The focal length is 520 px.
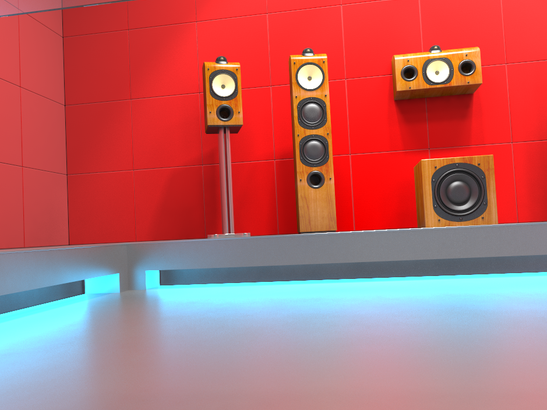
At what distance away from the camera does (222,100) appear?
9.68ft

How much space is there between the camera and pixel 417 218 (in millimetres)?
2985

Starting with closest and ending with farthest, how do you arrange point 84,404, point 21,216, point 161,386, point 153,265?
point 84,404 → point 161,386 → point 153,265 → point 21,216

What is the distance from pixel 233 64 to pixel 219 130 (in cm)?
39

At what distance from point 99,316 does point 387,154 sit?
7.03ft

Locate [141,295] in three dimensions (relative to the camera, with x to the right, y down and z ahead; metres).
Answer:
(-0.63, 0.43, 2.46)

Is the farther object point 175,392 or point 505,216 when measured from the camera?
point 505,216

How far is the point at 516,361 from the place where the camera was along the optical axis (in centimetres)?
98

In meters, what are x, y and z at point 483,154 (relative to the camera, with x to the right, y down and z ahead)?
(1.32, -0.32, 3.24)

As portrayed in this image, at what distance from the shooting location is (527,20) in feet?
10.6

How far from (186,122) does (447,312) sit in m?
2.46

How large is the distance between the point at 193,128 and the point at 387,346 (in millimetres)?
2656

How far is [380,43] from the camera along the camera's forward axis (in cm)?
337

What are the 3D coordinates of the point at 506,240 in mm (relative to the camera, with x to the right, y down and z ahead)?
(1106, 167, 2452)

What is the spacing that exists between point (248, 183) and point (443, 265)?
1.39 m

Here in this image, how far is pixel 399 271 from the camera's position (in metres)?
2.72

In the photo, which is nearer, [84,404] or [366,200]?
[84,404]

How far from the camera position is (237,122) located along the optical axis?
2960mm

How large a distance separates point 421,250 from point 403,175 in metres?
0.91

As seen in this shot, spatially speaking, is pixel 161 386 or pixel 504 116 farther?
pixel 504 116

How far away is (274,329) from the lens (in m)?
1.43

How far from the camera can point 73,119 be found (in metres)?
3.69

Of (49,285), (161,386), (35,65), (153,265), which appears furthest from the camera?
(35,65)
